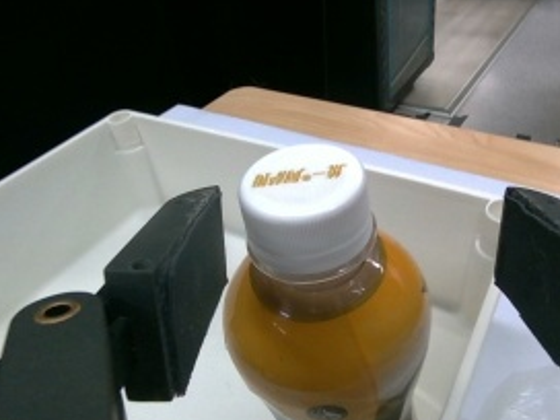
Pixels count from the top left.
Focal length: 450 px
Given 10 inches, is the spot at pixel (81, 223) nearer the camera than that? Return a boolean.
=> False
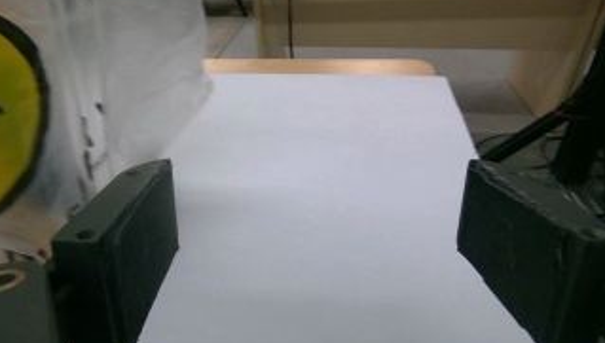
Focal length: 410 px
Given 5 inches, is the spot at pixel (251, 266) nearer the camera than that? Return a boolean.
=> False
